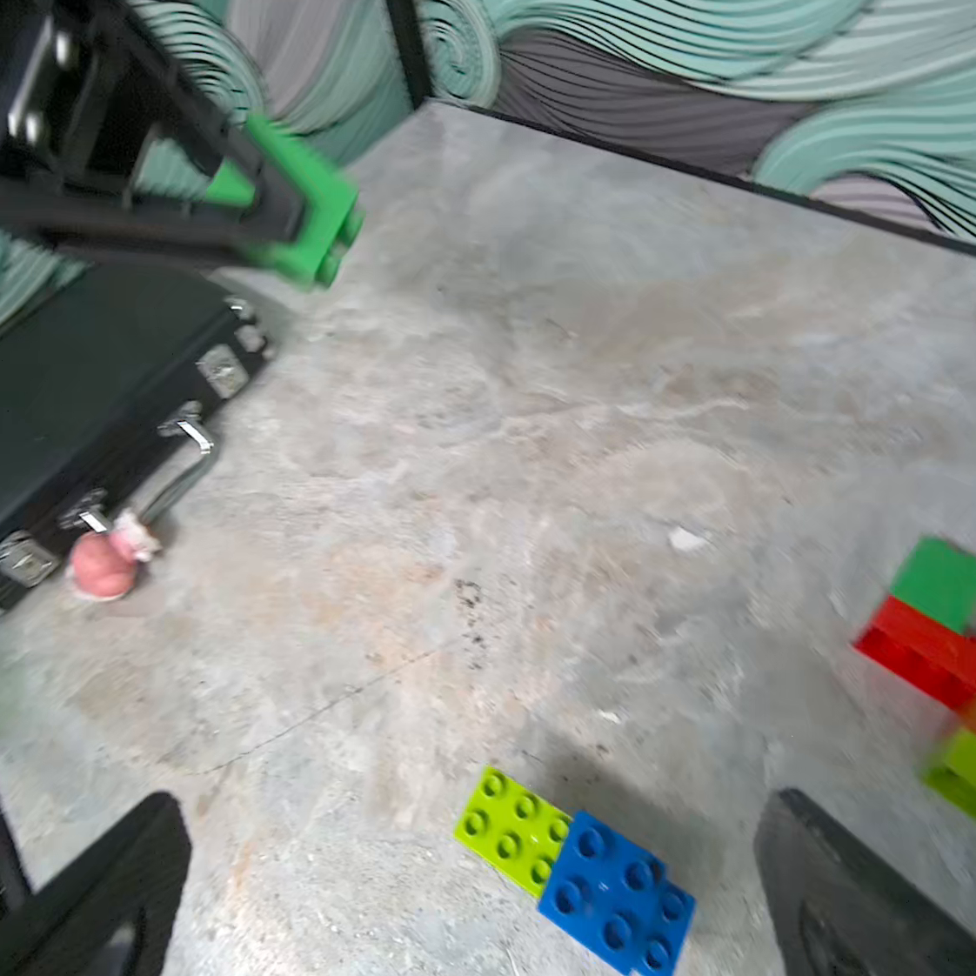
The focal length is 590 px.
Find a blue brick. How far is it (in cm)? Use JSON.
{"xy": [613, 903], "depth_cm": 19.2}
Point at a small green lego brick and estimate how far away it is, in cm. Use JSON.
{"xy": [509, 827], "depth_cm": 25.0}
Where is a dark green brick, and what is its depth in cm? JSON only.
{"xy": [939, 580], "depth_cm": 29.9}
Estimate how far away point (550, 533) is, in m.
0.389
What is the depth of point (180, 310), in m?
0.494
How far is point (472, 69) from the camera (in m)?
0.706
